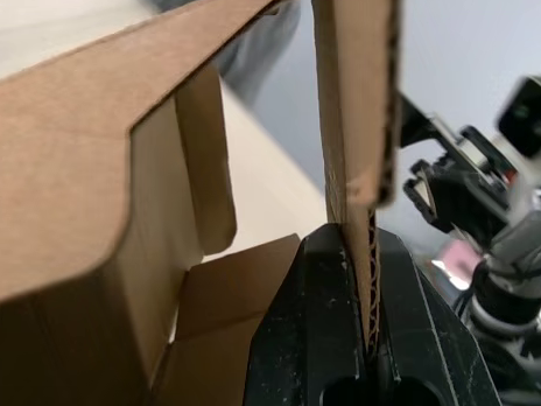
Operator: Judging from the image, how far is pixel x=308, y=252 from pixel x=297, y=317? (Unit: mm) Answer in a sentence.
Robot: The actual distance between pixel x=308, y=252 and pixel x=297, y=317 is close to 14mm.
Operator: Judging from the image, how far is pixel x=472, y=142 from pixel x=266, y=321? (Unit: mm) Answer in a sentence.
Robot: The actual distance between pixel x=472, y=142 and pixel x=266, y=321 is close to 269mm.
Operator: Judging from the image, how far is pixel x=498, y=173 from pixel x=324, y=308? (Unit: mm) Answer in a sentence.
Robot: The actual distance between pixel x=498, y=173 and pixel x=324, y=308 is close to 268mm.
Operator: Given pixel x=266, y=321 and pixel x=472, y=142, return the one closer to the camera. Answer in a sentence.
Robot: Between pixel x=266, y=321 and pixel x=472, y=142, the one that comes first in depth is pixel x=266, y=321.
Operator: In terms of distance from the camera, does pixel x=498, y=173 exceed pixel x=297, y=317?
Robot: yep
